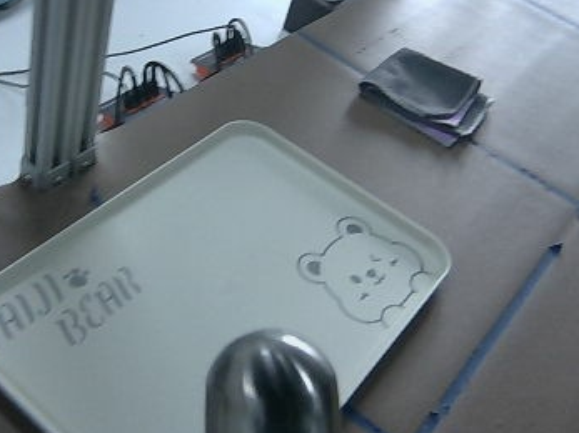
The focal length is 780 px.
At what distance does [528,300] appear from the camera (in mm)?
745

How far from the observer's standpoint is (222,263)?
0.680 metres

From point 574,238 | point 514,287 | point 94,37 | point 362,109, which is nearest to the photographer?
point 94,37

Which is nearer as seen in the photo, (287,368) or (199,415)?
(287,368)

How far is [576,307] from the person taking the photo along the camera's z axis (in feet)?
2.481

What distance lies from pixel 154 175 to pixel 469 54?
52.7 centimetres

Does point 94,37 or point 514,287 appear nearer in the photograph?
point 94,37

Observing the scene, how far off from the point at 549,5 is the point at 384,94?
46.5cm

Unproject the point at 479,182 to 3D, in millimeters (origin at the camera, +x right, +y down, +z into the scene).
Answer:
(203, -38, 856)

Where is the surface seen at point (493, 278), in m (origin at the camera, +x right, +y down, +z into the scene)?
(0.189, 0.057, 0.755)

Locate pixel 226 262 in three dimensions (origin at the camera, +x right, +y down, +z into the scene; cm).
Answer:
(-5.6, 4.0, 68.3)

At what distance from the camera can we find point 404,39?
1.040 metres

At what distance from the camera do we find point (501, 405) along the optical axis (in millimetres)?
652

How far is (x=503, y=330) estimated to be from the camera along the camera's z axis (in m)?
0.712

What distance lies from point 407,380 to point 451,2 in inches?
27.14

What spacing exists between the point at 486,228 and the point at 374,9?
16.41 inches

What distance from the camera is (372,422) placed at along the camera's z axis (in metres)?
0.610

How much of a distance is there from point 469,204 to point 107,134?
379 millimetres

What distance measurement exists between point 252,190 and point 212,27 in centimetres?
45.4

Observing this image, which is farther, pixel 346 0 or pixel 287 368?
pixel 346 0

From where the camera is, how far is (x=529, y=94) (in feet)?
3.324

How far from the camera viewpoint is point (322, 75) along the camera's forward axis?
93.3 centimetres

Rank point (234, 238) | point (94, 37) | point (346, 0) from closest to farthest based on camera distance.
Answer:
point (94, 37), point (234, 238), point (346, 0)
